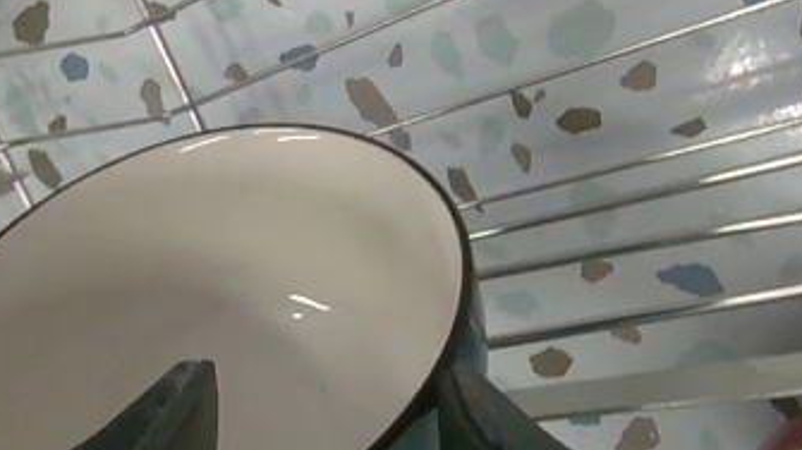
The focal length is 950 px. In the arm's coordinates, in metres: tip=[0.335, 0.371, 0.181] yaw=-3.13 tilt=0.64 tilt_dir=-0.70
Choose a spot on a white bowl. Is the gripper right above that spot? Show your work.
White bowl: pixel (298, 257)
Going straight down, the gripper lands at: (439, 254)
Offset right in the picture ≈ -0.039 m
Offset up in the picture ≈ -0.017 m
Picture right, in the arm's axes = (cos(yaw), sin(yaw)) = (cos(-3.13), sin(-3.13)) = (-1.000, -0.012)
Picture up, in the arm's axes = (-sin(yaw), cos(yaw)) = (0.012, -1.000)
Move = offset right × picture right + offset up × picture up = -0.039 × (-1.000, -0.012) + (-0.017) × (0.012, -1.000) = (0.039, 0.017) m
New position = tip + move = (0.335, 0.371) + (0.039, 0.017) = (0.374, 0.388) m
Length of the move = √(0.039² + 0.017²) = 0.043 m
Lined up (within 0.02 m)? 0.043 ≥ 0.02, so no
